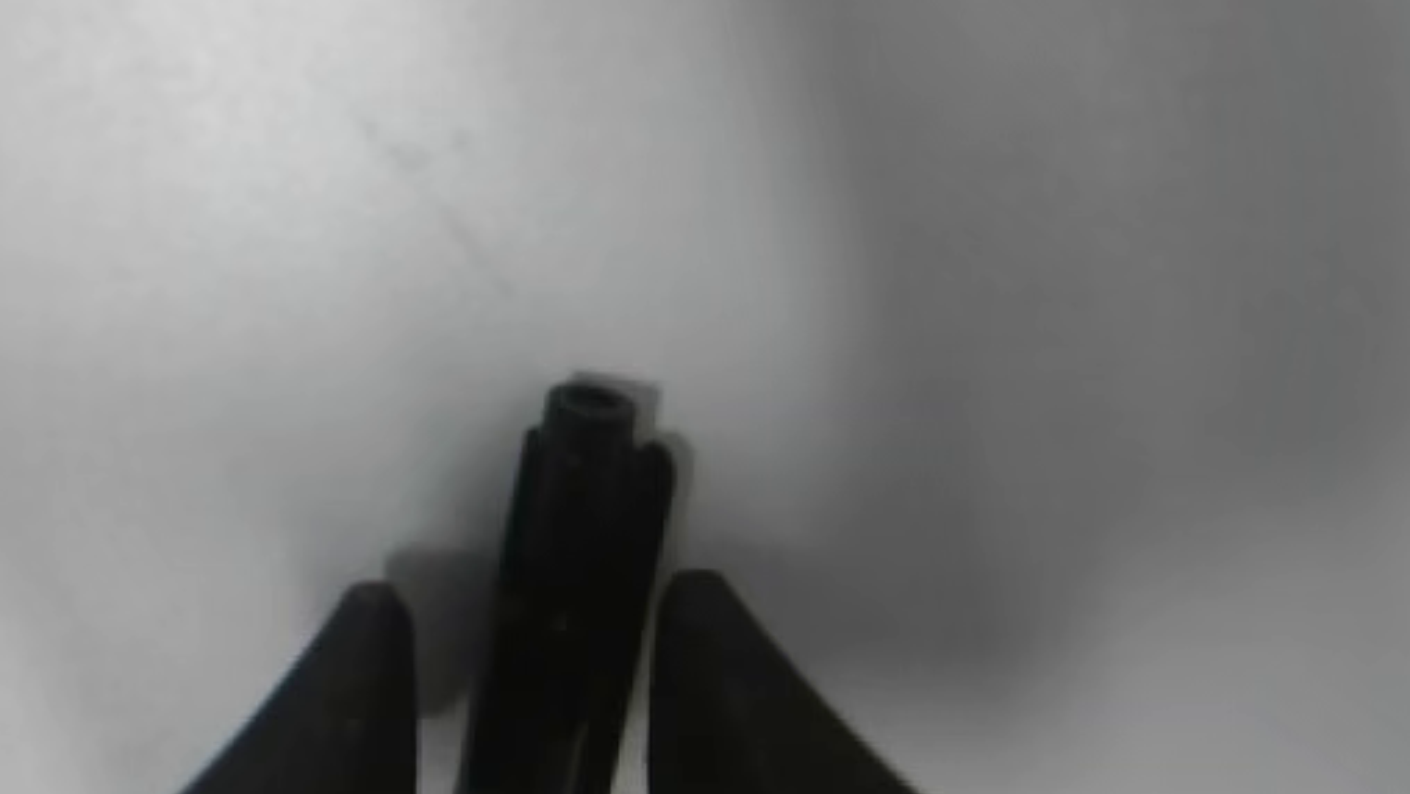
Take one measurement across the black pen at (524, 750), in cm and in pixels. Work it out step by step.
True size ≈ 1.4 cm
Edge pixels: (463, 738), (616, 770)
Apparent size = √((616 - 463)² + (770 - 738)²) = 156 px
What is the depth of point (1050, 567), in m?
0.120
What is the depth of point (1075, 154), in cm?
10.7
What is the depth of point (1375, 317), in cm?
11.2
